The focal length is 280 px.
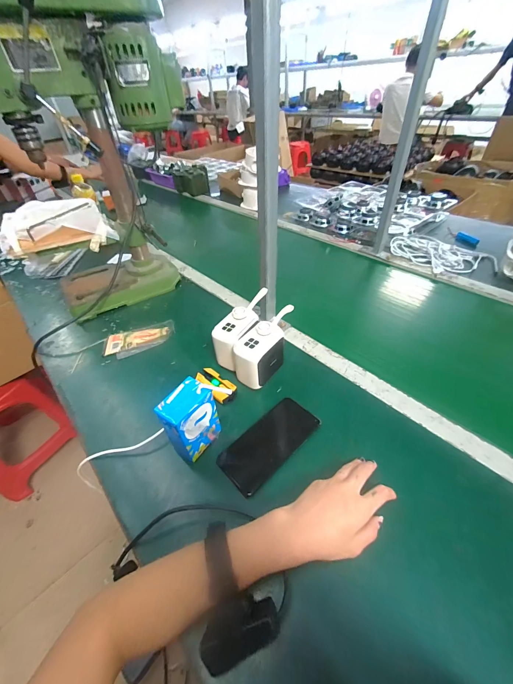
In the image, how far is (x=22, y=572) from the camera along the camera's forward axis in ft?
3.14

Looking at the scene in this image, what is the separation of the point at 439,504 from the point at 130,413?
0.49m

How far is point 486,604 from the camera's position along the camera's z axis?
283 millimetres

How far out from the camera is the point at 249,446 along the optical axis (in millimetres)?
420

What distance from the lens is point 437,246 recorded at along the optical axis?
2.700ft

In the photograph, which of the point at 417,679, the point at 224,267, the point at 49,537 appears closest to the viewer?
the point at 417,679

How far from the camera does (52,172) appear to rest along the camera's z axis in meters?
1.22

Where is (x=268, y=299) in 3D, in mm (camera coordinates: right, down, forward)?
(26, -88, 584)

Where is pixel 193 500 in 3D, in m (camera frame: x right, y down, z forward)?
(-0.082, 0.206, 0.364)

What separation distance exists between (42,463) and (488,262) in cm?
178.5

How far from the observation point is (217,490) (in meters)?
0.38

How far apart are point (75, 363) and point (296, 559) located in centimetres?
52.6

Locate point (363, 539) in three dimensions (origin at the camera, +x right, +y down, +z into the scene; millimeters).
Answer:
(117, 215, 305)

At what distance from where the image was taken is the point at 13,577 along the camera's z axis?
947mm

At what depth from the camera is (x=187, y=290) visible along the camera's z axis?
75.9 cm

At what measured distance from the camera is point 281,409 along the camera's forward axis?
456mm

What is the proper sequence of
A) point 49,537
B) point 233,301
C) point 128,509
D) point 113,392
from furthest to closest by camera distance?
point 49,537 → point 233,301 → point 113,392 → point 128,509

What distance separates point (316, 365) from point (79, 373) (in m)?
0.46

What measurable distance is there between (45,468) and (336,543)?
1.39 m

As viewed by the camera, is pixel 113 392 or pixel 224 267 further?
pixel 224 267

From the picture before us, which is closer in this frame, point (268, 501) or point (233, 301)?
point (268, 501)

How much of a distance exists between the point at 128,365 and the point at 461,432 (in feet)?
1.94

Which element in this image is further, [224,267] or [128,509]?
[224,267]
